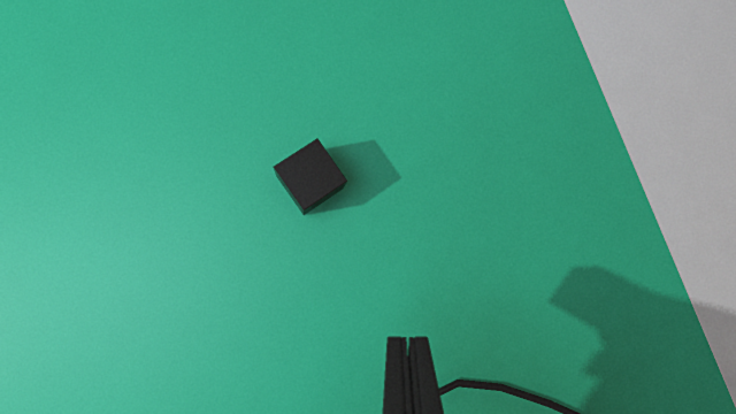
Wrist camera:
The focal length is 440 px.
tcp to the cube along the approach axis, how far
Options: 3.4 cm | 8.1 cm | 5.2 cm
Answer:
8.1 cm
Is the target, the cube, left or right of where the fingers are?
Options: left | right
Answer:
left
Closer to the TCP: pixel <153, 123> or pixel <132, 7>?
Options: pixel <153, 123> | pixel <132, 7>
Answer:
pixel <153, 123>
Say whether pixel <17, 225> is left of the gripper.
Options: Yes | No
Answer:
Yes
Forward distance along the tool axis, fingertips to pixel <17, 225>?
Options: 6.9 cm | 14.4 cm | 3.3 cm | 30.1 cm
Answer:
6.9 cm
